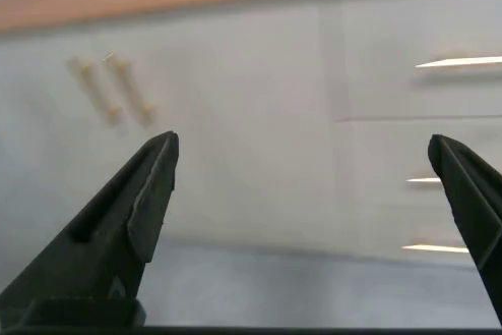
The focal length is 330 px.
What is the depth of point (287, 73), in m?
0.53
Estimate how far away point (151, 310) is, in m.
0.96
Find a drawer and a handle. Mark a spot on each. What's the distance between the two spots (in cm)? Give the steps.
Drawer: pixel (418, 22), depth ≈ 44.2 cm
Handle: pixel (81, 68), depth ≈ 60.7 cm
Offset in the image plane ≈ 54.9 cm
Depth offset = 60.7 - 44.2 = 16.5 cm
Distance = √(offset in the image plane² + depth offset²) = √(54.9² + 16.5²) = 57.3 cm
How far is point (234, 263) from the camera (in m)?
1.00
